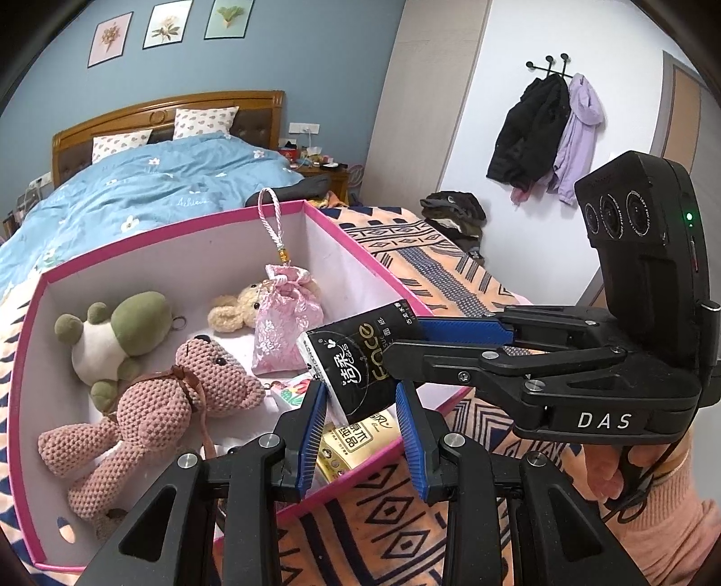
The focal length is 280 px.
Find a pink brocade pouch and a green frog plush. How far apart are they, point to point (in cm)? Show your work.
Pink brocade pouch: pixel (289, 310), depth ≈ 22.9 cm
Green frog plush: pixel (148, 312), depth ≈ 18.7 cm
Difference in the image plane ≈ 12.1 cm
Depth difference = 22.9 - 18.7 = 4.2 cm
Total distance = √(difference in the image plane² + depth difference²) = √(12.1² + 4.2²) = 12.8 cm
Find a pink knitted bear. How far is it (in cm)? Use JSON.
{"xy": [206, 381], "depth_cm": 16.2}
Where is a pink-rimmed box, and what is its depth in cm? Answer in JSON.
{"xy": [193, 261], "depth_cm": 23.1}
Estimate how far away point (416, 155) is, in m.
1.760
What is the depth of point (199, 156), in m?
1.082
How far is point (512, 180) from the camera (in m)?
1.178
